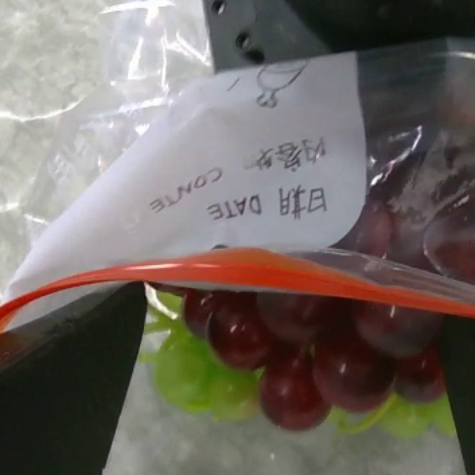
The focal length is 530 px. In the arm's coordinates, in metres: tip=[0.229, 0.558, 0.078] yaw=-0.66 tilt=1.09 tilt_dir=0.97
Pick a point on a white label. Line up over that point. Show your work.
White label: at (254, 162)
Where the gripper would land: (286, 288)
Error right in the image ≈ 0.000 m
Error up in the image ≈ 0.023 m
Image right, in the arm's axes = (cos(yaw), sin(yaw)) = (cos(-0.66), sin(-0.66)) = (0.790, -0.613)
Image up, in the arm's axes = (-sin(yaw), cos(yaw)) = (0.613, 0.790)
Move = error right · image right + error up · image up = 0.000 · (0.790, -0.613) + 0.023 · (0.613, 0.790) = (0.014, 0.018) m
Goal = tip + move = (0.229, 0.558) + (0.014, 0.018) = (0.243, 0.576) m
Length of the move = √(0.014² + 0.018²) = 0.023 m
Lined up already (within 0.02 m)? 0.023 ≥ 0.02, so no
